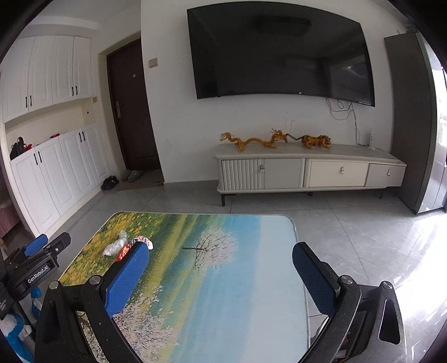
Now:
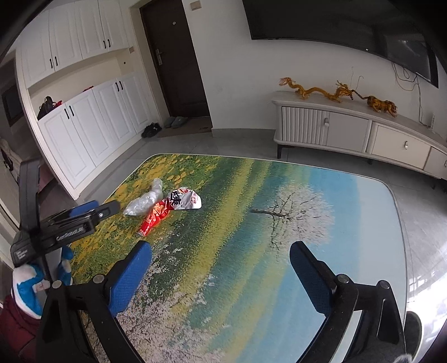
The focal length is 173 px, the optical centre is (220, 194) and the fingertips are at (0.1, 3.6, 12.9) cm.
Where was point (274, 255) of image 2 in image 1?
[196, 271]
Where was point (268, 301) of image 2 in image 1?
[194, 296]
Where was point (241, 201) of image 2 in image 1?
[177, 243]
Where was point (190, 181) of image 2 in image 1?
[145, 232]
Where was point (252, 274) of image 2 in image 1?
[184, 282]
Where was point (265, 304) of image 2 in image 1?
[192, 298]
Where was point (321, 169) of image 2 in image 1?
[234, 216]
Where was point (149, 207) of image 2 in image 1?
[120, 249]
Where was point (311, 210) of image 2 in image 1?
[221, 243]
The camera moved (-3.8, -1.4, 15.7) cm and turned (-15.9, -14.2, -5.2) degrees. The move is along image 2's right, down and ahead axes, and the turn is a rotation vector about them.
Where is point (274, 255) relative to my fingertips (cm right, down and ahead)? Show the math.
Match in image 1: (196, 271)
Lens distortion: too large to triangulate
Depth by eye ≈ 18.9 cm
Right of the camera ≈ 6.4 cm
Down from the camera ≈ 7.2 cm
From the fingertips = (right, down, depth) − fingertips = (6.4, 7.2, 18.9) − (0.1, 3.6, 12.9) = (6.3, 3.6, 6.0) cm
Between the fingers? no
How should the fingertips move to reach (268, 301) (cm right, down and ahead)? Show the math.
Match in image 1: (194, 296)
Lens distortion: significant, but it mostly cancels in the depth
Without the rotation = (194, 296) rotated by (15.9, 14.2, 5.2) degrees = (232, 238)
Disparity in y = 238 − 301 = -63 px
Pixels from centre = 238 − 194 = 44 px
Depth = (focal length × move down − pixels from centre × move ahead) / disparity = (173 × (-1.4) − 44 × 15.7) / (-63) = (-242.2 − 690.8) / (-63) = -933 / (-63) = 14.8 cm
Right of the camera ≈ 4.9 cm
Down from the camera ≈ 11.0 cm
From the fingertips = (right, down, depth) − fingertips = (4.9, 11.0, 14.8) − (0.1, 3.6, 12.9) = (4.8, 7.4, 1.9) cm
Between the fingers? no
